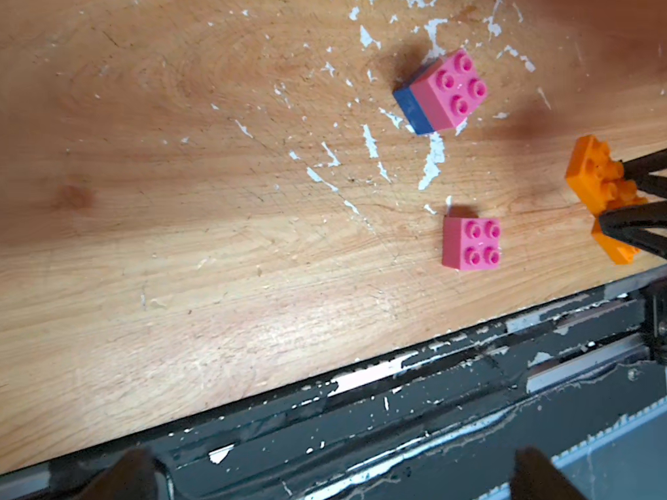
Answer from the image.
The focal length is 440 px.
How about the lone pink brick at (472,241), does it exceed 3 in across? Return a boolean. False
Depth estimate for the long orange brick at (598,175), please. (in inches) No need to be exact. 11
